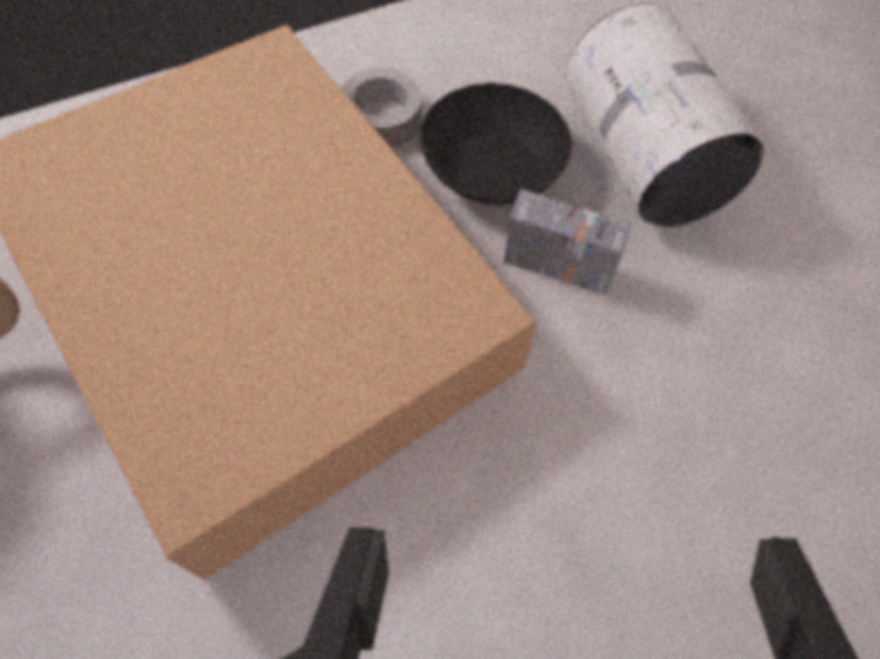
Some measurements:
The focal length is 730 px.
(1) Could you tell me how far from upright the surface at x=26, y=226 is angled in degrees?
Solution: 90 deg
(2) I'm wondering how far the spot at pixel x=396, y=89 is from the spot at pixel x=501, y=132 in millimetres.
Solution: 69 millimetres
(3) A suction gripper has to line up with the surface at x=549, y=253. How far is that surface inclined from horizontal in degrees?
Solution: 90 deg
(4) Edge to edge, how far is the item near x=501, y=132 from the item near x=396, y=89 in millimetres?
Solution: 11 millimetres
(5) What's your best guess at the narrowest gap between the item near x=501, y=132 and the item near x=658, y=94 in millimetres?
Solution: 13 millimetres
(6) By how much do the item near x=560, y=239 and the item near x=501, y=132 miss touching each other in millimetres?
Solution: 6 millimetres
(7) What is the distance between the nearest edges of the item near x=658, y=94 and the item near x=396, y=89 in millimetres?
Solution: 87 millimetres
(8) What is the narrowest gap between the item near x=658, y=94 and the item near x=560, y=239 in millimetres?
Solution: 22 millimetres
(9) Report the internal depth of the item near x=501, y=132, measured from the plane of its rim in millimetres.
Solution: 25 millimetres
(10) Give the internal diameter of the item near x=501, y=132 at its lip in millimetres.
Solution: 85 millimetres
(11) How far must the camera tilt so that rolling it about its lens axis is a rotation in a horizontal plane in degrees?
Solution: 27 deg
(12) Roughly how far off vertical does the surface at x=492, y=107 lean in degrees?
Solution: 35 deg
